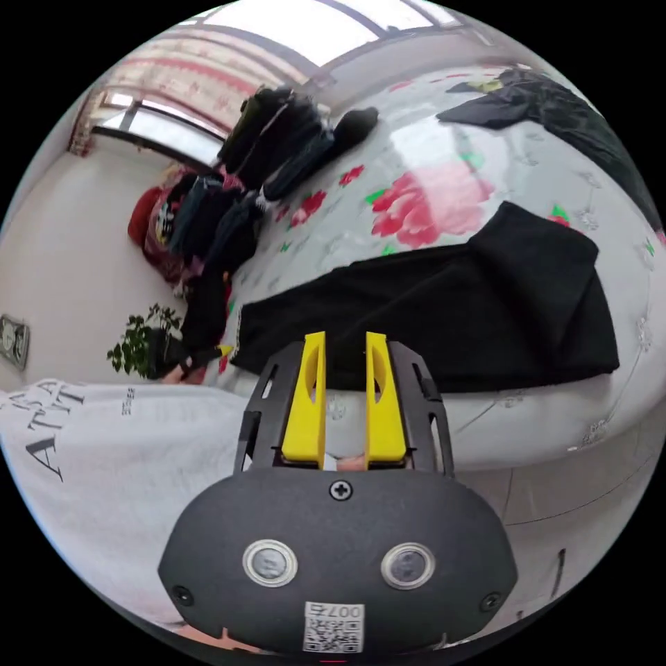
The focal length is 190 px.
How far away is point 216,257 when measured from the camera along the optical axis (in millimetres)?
816

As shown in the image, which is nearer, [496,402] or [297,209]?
[496,402]

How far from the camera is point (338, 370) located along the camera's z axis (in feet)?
0.92

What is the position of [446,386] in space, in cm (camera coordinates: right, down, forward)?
(12.4, 5.2, 18.7)

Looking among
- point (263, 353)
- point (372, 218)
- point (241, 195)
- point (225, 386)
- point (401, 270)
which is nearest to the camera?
point (401, 270)

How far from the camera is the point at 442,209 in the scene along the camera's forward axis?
242 mm

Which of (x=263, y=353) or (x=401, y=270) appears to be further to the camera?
(x=263, y=353)

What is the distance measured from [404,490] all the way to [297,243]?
57.6cm

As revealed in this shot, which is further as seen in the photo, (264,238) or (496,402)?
(264,238)

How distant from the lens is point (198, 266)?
0.87m

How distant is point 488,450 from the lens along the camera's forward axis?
0.14 metres

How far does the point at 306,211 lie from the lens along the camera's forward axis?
0.54m

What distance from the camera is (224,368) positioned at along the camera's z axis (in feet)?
2.00

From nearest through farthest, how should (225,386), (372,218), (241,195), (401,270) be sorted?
1. (401,270)
2. (372,218)
3. (225,386)
4. (241,195)

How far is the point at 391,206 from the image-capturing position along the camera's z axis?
1.031 feet

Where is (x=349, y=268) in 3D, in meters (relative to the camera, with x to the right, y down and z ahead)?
(0.030, -0.118, 0.316)

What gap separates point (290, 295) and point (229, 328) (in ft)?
1.30

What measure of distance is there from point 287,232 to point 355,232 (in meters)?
0.33

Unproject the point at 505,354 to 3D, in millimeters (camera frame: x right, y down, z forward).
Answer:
(174, 16, 150)

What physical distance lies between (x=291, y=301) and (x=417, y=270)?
0.858 feet

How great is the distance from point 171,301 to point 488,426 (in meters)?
1.86

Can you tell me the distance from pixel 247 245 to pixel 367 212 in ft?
1.98

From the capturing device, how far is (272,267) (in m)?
0.57
